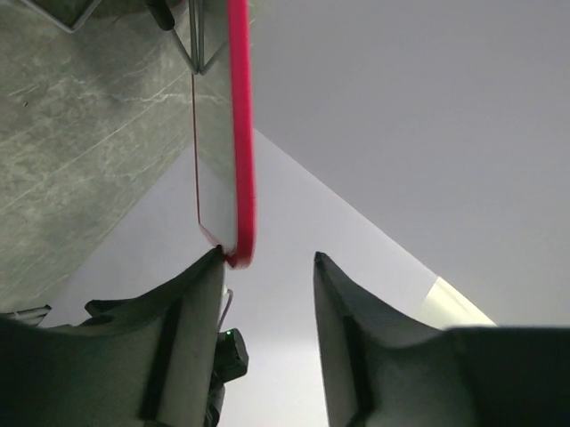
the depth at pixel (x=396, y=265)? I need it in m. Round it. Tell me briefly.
The z-distance from the camera to pixel (x=396, y=265) is 1.12 meters.
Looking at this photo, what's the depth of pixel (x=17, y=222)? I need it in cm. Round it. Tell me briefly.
Pixel (x=17, y=222) lies at roughly 43 centimeters from the camera.
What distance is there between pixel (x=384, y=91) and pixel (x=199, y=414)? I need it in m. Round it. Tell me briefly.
The straight-line distance between pixel (x=384, y=91) and pixel (x=199, y=414) is 0.67 meters.
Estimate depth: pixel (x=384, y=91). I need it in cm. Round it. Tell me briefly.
From the lens, pixel (x=384, y=91) is about 66 centimeters away.
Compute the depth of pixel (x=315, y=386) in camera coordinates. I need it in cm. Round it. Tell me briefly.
In camera coordinates, pixel (x=315, y=386) has a depth of 98 centimeters.
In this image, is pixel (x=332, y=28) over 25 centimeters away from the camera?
yes
